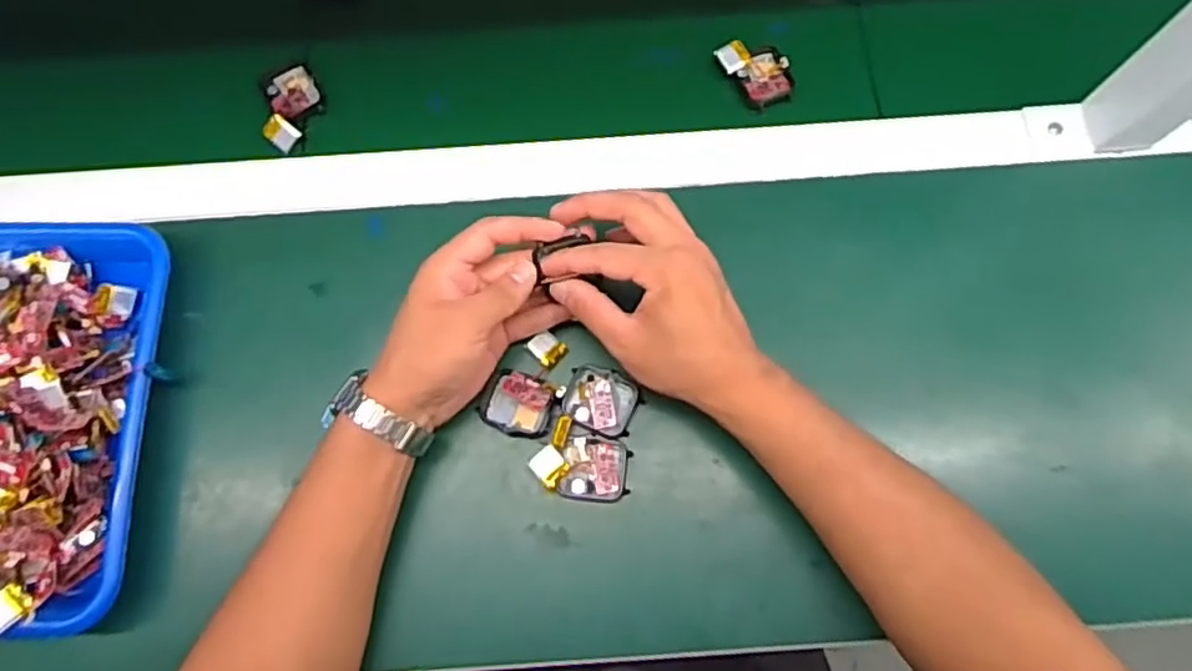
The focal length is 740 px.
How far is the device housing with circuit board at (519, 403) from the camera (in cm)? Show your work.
Endpoints: (484, 391), (551, 417)
True size ≈ 4.5 cm
Size in the image = sqrt((551 - 484)^2 + (417 - 391)^2) = 72 px
Distance = focal length * true size / size in the image = 740 * 4.5 / 72 = 46.2 cm
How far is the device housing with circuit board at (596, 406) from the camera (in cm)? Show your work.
Endpoints: (568, 384), (634, 412)
True size ≈ 4.6 cm
Size in the image = sqrt((634 - 568)^2 + (412 - 384)^2) = 72 px
Distance = focal length * true size / size in the image = 740 * 4.6 / 72 = 47.3 cm
